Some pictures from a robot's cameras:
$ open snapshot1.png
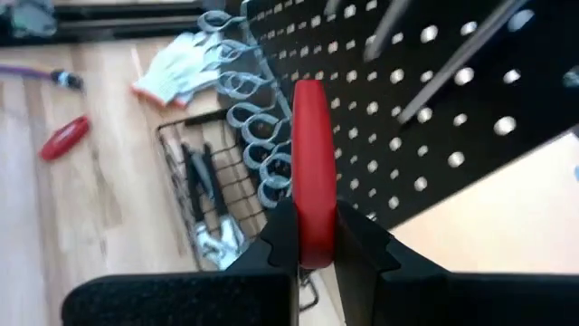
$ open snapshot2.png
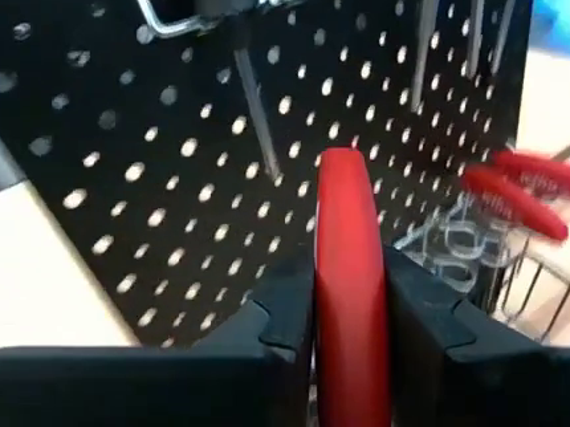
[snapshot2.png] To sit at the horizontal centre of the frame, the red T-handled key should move left.
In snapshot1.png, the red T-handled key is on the left.
